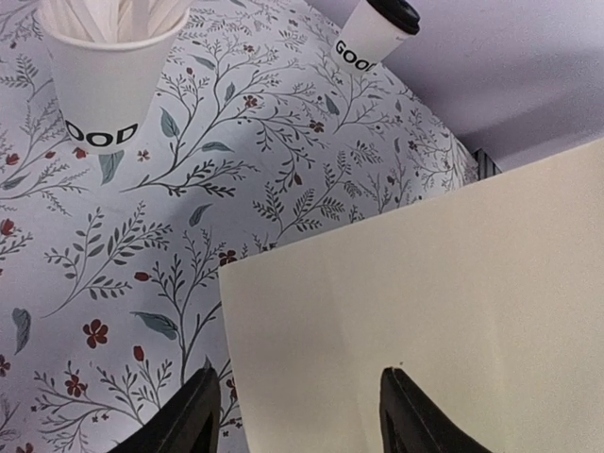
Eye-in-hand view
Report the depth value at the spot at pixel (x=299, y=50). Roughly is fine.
38 centimeters
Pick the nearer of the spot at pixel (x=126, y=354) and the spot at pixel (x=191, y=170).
the spot at pixel (x=126, y=354)
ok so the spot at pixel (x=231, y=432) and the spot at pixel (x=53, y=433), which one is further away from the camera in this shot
the spot at pixel (x=231, y=432)
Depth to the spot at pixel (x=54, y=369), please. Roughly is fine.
14 centimeters
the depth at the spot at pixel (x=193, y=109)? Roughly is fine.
26 centimeters
